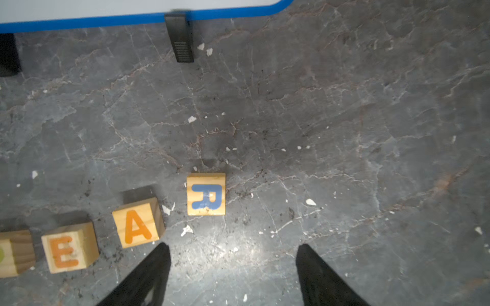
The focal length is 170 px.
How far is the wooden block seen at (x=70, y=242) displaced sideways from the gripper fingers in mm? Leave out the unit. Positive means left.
+130
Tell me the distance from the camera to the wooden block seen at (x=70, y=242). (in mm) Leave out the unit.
133
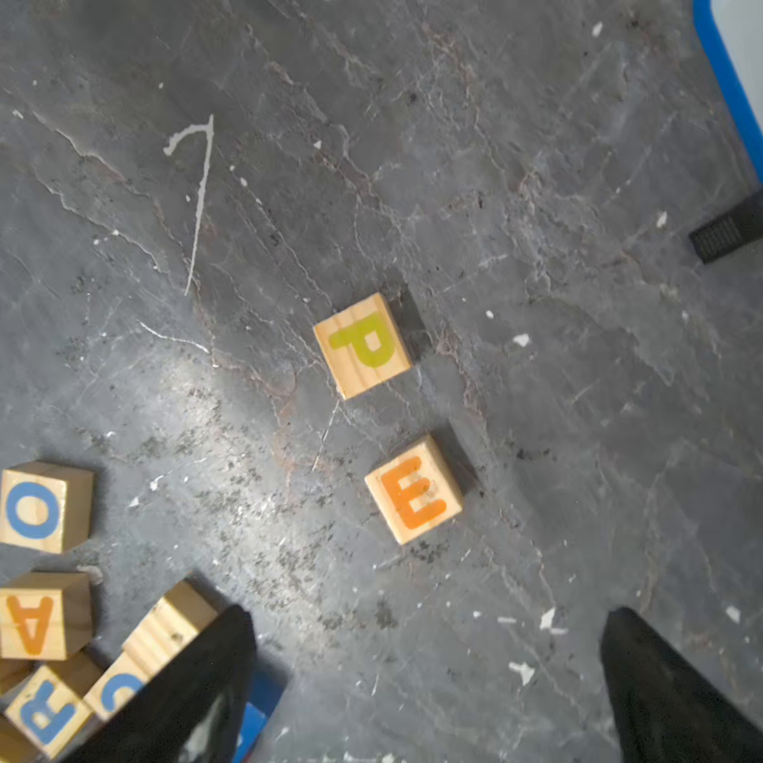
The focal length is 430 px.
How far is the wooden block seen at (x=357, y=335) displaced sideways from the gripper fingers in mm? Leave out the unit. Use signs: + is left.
+31
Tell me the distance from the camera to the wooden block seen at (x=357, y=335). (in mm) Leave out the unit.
164
